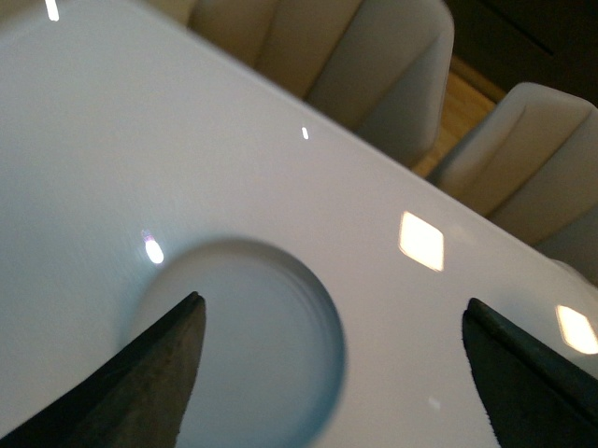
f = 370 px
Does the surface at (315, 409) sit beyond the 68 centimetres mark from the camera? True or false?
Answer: false
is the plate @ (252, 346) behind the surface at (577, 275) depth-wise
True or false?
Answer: false
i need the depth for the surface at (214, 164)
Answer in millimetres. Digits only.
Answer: 440
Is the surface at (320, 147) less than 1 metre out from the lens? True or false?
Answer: true
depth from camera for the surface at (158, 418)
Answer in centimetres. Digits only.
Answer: 7.5
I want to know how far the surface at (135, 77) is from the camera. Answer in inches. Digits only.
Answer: 17.9
